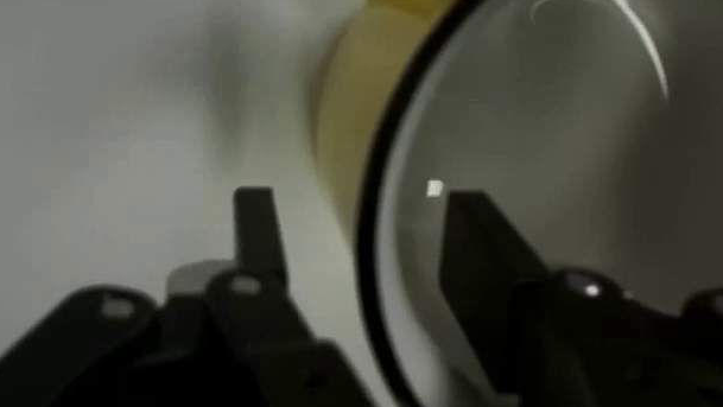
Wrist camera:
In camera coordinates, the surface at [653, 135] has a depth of 207 mm.
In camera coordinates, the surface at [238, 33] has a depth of 180 mm.
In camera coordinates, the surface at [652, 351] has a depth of 113 mm.
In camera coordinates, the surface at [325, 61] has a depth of 188 mm.
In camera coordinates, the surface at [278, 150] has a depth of 190 mm.
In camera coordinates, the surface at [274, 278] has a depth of 131 mm.
